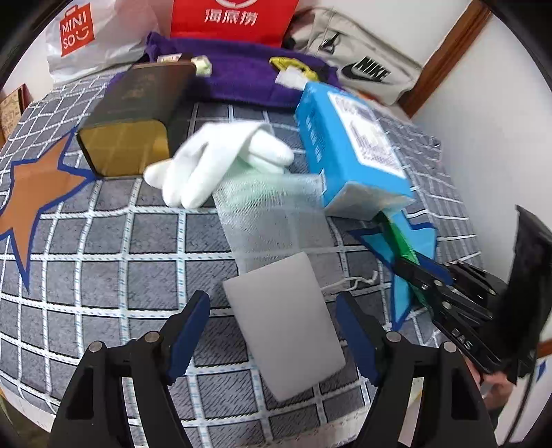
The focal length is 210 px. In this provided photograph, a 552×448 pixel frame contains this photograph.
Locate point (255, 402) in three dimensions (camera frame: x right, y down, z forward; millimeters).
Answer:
(-11, 112, 114)

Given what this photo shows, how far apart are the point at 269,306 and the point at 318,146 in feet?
0.488

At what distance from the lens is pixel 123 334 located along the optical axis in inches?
4.14

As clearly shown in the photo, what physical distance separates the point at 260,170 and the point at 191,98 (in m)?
0.127

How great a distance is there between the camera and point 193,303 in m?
0.096

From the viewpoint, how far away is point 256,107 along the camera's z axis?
230mm

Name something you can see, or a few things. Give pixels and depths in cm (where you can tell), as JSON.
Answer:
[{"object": "mesh pouch", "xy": [273, 210]}, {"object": "purple towel", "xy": [238, 76]}, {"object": "white glove", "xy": [221, 162], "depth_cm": 14.1}, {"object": "white sponge block", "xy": [286, 331], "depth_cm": 10.7}, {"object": "dark green tin", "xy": [138, 114], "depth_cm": 10.3}]

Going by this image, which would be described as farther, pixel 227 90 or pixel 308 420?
pixel 227 90

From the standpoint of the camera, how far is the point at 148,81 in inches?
4.71

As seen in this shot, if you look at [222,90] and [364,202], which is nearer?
[364,202]

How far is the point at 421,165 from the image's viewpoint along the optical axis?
0.311m

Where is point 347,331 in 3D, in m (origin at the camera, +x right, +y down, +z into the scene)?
(0.037, 0.045, 0.093)

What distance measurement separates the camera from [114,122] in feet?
0.318

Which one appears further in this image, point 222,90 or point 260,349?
point 222,90

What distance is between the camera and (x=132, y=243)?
131 millimetres

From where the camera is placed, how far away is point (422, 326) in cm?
17.3

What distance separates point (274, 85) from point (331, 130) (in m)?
0.109

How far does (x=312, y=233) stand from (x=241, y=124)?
10.6 cm
